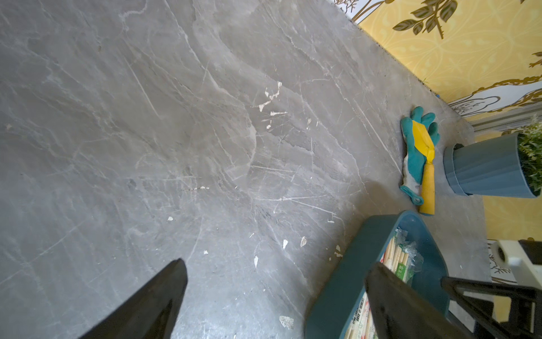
**Question:** Is the teal glove at a distance of less than 0.9 m from the tips of the gripper fingers? Yes or no?
**Answer:** Yes

